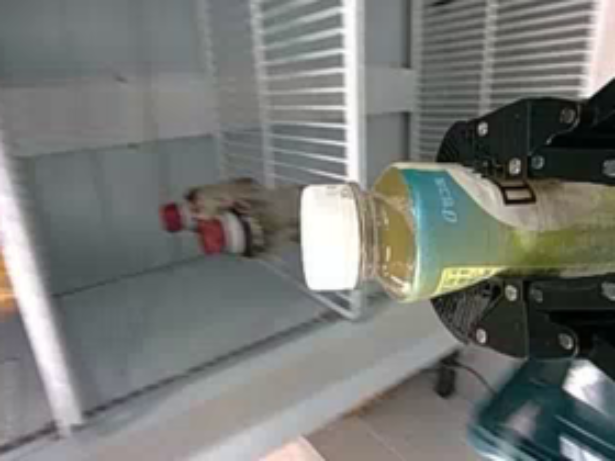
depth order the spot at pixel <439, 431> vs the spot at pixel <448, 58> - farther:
the spot at pixel <439, 431>
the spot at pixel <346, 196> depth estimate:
0.145 meters
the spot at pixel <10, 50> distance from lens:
0.501 meters
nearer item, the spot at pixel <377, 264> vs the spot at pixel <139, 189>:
the spot at pixel <377, 264>
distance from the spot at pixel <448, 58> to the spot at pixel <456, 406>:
1.044 meters
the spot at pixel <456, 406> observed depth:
1.319 meters
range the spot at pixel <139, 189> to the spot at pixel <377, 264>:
0.561 meters
